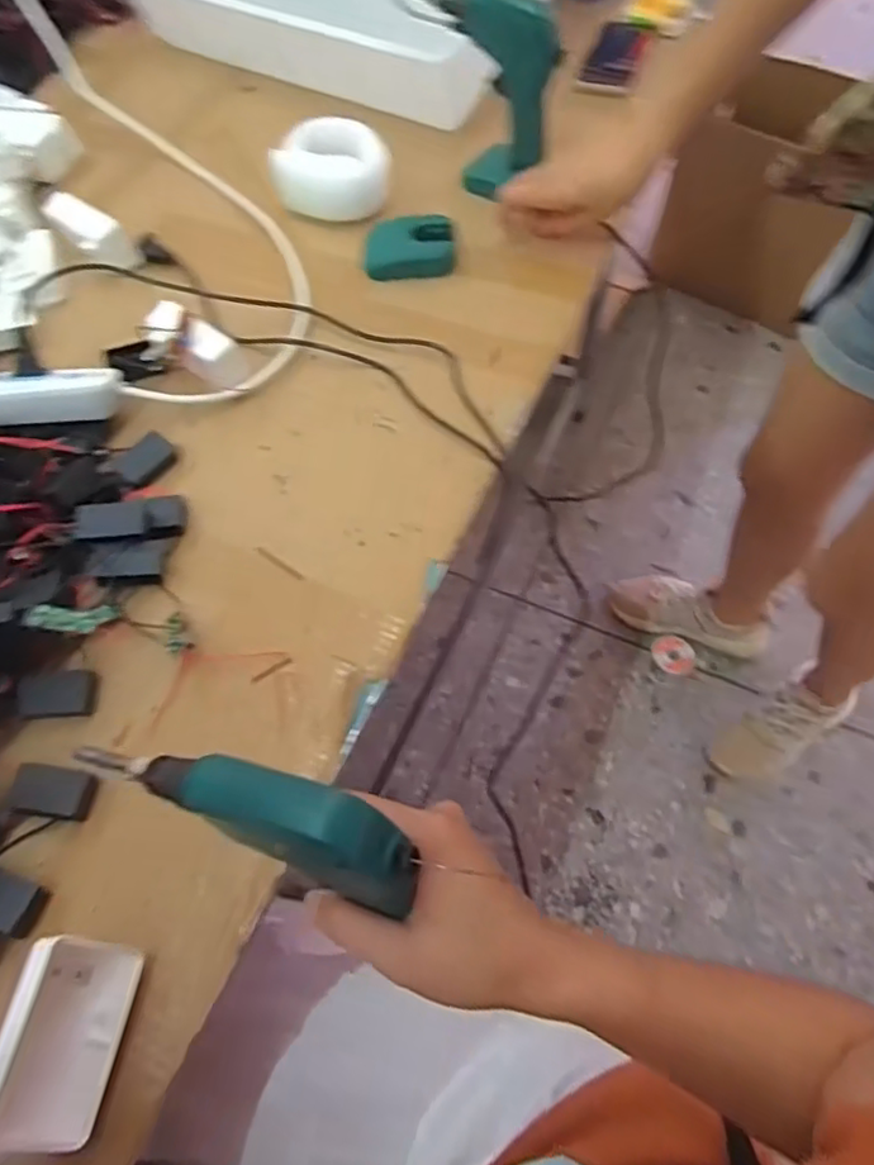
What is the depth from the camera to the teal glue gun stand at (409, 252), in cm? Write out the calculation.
Edge pixels: (364, 248), (457, 248)
True size across the view ≈ 8.9 cm
Apparent size = 457 - 364 = 93 px
Focal length ≈ 740 px
Depth = focal length × true size / apparent size = 740 × 8.9 / 93 = 70.8 cm
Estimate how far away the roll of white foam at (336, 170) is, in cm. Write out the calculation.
Edge pixels: (268, 165), (390, 165)
True size across the view ≈ 12.4 cm
Apparent size = 390 - 268 = 122 px
Depth = focal length × true size / apparent size = 740 × 12.4 / 122 = 75.2 cm
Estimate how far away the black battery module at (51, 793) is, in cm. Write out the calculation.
Edge pixels: (8, 786), (95, 800)
True size across the view ≈ 5.6 cm
Apparent size = √((95 - 8)² + (800 - 786)²) = 88 px
Depth = focal length × true size / apparent size = 740 × 5.6 / 88 = 47.1 cm
